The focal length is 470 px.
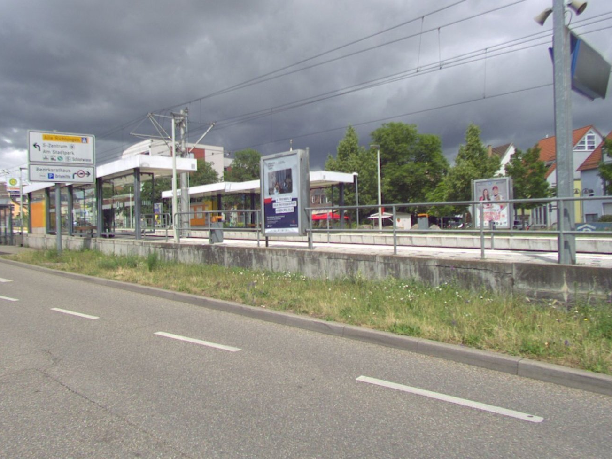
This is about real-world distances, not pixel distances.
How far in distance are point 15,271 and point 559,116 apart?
16.8 metres

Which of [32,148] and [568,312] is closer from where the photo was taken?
[568,312]

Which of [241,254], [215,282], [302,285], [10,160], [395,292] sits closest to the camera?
[395,292]

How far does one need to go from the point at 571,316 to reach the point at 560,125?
2563mm

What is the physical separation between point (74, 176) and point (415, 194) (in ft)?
168

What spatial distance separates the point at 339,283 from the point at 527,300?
10.9 ft

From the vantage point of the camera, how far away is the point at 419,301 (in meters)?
7.06

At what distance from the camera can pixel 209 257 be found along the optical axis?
12.6 meters

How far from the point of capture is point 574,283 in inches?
258

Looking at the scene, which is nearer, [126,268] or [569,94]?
[569,94]

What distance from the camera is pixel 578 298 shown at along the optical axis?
21.3 ft

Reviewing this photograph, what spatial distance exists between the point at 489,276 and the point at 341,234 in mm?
3030

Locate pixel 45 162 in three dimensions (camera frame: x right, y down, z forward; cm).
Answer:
(-992, -250, 1706)

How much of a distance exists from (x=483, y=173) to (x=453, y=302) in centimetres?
2224

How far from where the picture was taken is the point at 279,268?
34.9 ft

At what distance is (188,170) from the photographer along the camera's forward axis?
55.1ft

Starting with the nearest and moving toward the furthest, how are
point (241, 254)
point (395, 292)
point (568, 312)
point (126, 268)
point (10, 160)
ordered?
point (568, 312), point (395, 292), point (241, 254), point (126, 268), point (10, 160)

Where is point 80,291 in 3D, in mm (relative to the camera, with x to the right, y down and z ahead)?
(-5230, 1406, 10480)

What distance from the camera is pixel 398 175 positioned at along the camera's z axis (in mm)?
56518

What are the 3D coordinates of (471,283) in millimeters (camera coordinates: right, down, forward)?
(2522, 806, 7458)

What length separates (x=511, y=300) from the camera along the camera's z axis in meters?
6.77

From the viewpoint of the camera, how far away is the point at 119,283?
1106 centimetres
